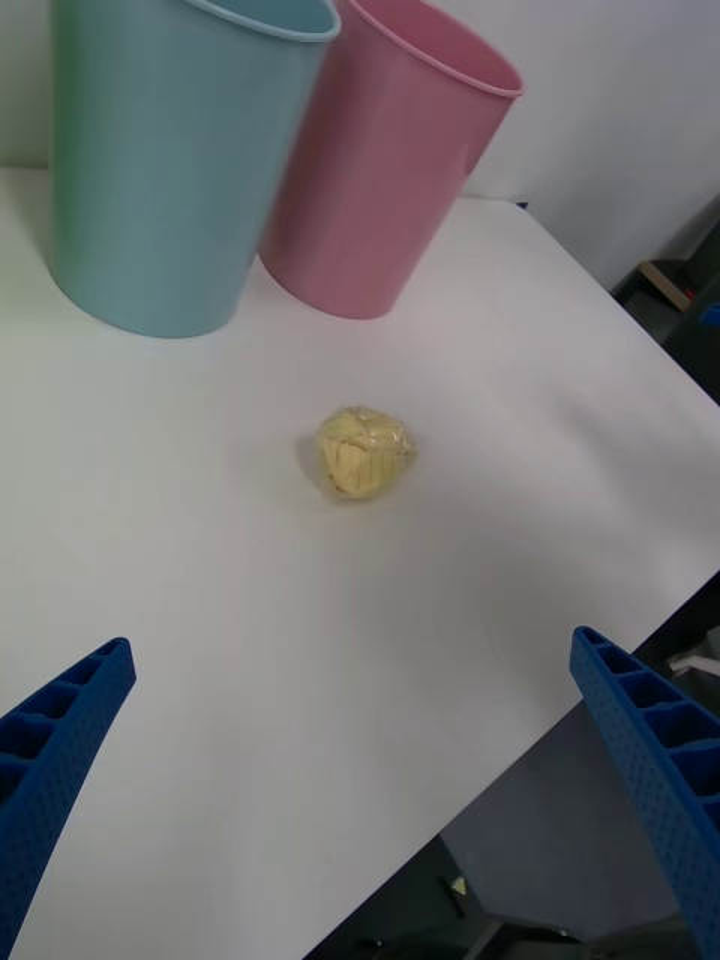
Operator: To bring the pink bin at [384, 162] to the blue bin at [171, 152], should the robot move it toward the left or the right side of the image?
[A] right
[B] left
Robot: [B] left
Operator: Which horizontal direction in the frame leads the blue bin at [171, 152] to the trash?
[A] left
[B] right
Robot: [B] right
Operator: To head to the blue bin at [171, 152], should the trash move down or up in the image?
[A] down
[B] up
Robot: [B] up
